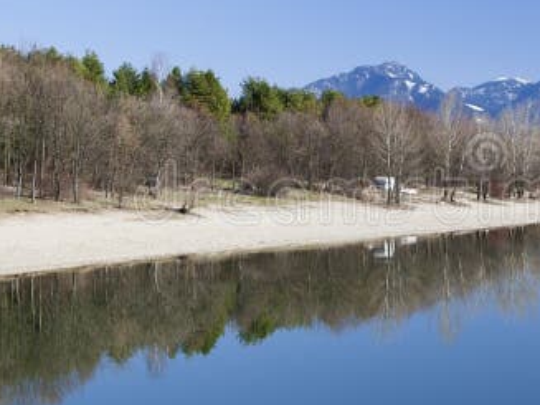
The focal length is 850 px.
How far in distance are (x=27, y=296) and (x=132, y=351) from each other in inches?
277

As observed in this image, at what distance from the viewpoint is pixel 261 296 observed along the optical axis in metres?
26.9

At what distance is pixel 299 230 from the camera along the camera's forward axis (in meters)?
46.0

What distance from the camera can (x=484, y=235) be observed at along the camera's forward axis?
163 ft

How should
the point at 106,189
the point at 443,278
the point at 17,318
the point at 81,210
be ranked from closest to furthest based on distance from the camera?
the point at 17,318 → the point at 443,278 → the point at 81,210 → the point at 106,189

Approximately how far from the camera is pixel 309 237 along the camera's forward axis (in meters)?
44.5

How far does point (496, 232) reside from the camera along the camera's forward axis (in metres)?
52.6

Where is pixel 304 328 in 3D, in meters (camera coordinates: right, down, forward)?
(0.94, 3.29, 22.42)

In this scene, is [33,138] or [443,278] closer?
[443,278]

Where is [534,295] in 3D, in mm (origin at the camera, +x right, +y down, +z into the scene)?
(8799, 3106, 27485)

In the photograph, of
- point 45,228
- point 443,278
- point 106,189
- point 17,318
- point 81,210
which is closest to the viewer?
point 17,318

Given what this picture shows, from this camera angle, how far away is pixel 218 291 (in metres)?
27.6

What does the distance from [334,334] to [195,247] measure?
17583 mm

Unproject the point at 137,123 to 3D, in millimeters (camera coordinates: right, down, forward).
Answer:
(-8630, -5284, 57762)

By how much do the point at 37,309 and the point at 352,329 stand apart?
8.42m

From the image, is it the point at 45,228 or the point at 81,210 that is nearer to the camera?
the point at 45,228

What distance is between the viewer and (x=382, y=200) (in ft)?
218

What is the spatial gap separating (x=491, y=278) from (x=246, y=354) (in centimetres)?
1494

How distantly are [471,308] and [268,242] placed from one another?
694 inches

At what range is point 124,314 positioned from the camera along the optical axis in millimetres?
23312

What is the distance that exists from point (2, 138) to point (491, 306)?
36201 mm

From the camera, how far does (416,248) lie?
42.7m

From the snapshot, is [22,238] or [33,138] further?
[33,138]
